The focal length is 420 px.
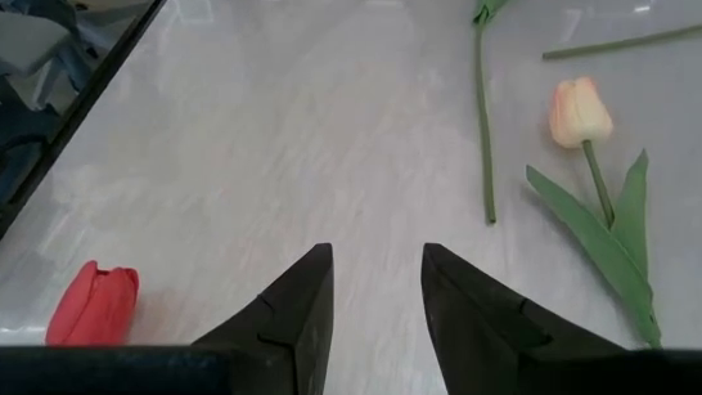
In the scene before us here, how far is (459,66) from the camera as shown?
315 millimetres

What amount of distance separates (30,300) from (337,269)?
0.165m

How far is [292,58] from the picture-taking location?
32.3 cm

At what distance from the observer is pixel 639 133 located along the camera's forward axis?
0.277 m

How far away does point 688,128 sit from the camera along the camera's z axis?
27.9 centimetres

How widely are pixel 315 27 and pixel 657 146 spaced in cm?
26.4

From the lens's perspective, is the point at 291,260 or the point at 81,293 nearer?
the point at 81,293

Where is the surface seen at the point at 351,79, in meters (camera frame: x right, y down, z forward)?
(0.000, -0.089, 0.309)

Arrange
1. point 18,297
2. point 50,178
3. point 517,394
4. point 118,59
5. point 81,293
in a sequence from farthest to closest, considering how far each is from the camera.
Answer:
point 118,59 > point 50,178 > point 18,297 > point 81,293 > point 517,394

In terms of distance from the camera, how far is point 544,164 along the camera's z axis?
264 millimetres

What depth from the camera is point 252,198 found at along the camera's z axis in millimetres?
251

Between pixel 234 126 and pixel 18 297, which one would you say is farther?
pixel 234 126

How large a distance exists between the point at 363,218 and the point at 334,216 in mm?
17

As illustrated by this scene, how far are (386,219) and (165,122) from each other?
17.0 cm

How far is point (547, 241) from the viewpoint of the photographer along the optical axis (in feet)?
0.769

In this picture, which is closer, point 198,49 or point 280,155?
point 280,155

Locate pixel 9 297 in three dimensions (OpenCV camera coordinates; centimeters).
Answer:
(-18.3, 5.4, 21.6)

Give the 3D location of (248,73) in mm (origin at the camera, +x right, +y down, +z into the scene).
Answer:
(-78, -95, 314)

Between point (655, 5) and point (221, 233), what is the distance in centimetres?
39.9

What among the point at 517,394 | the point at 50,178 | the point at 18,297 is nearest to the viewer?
the point at 517,394

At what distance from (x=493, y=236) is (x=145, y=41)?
12.17 inches

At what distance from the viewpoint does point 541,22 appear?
34.4 centimetres

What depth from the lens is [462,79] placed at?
0.308 metres
